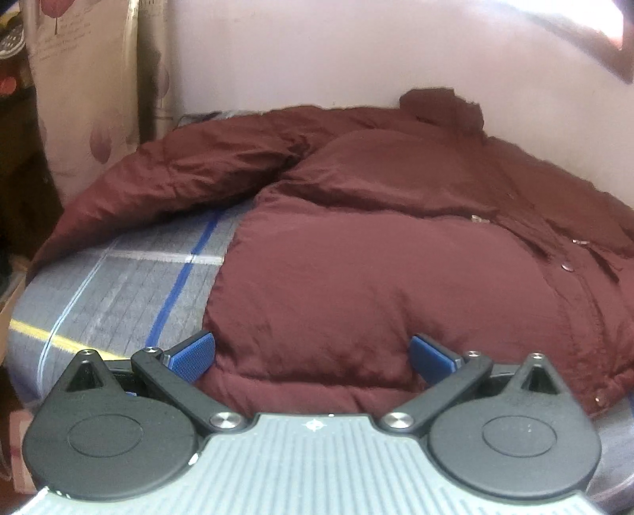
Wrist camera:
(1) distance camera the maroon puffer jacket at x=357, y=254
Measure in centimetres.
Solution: 19.6cm
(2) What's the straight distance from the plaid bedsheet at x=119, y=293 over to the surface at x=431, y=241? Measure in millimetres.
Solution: 259mm
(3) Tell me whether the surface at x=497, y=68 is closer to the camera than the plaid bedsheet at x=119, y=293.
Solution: No
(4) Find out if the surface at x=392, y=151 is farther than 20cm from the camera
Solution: Yes
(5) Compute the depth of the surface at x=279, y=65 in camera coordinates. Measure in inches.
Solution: 21.4in
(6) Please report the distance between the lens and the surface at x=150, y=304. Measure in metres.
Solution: 0.207m
